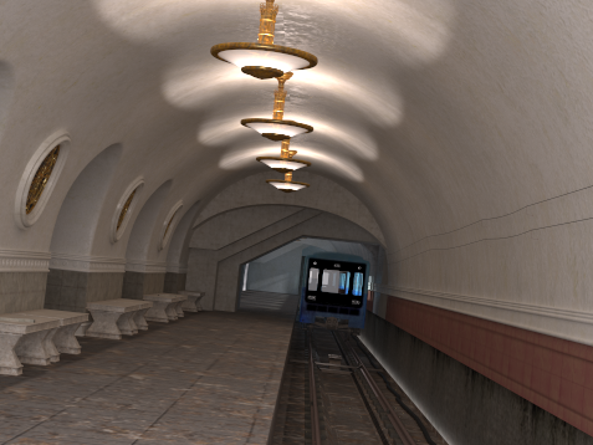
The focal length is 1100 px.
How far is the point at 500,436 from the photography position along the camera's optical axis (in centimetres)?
1273

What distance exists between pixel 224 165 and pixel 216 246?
567 cm

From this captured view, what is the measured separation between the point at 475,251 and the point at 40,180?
19.0 feet

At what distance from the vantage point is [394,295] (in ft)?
90.0

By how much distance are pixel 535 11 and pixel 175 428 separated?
412 cm

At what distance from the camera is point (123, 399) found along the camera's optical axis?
9.96 meters

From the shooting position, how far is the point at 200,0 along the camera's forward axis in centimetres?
1091

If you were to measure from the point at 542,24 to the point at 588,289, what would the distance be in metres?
2.37

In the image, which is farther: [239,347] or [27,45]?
[239,347]

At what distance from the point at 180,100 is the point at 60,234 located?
3005 millimetres

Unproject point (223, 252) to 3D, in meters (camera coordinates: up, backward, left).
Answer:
(-0.85, -31.01, 2.07)

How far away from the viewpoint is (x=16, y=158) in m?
11.4

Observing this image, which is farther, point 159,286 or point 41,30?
point 159,286

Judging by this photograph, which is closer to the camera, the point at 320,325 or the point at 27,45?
the point at 27,45

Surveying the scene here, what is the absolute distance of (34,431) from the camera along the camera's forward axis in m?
7.71

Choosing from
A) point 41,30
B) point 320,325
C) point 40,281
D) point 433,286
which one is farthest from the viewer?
point 320,325

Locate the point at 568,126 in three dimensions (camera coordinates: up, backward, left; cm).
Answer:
(74, -851, -208)

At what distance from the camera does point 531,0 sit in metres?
7.52

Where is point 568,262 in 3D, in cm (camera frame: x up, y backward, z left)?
(-34, -959, -234)

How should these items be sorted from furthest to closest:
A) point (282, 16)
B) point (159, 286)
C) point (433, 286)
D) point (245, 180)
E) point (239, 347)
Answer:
point (245, 180) → point (159, 286) → point (433, 286) → point (239, 347) → point (282, 16)

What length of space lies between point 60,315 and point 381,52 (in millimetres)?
4879

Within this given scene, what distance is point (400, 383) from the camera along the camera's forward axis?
25.0 meters

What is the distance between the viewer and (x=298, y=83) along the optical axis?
1586cm
